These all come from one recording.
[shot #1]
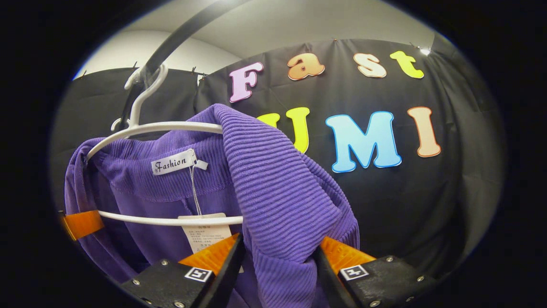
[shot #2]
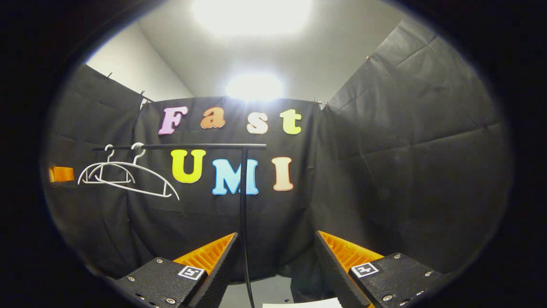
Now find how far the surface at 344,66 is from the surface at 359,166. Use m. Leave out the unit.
2.585
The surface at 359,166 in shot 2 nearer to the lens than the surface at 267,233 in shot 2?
Yes
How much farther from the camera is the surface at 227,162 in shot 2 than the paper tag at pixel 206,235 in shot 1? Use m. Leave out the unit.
1.104
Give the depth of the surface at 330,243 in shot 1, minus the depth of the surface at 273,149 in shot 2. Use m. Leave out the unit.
-1.237
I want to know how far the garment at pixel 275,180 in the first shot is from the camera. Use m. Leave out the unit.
0.094
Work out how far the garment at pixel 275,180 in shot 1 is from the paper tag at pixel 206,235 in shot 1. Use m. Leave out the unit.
0.110
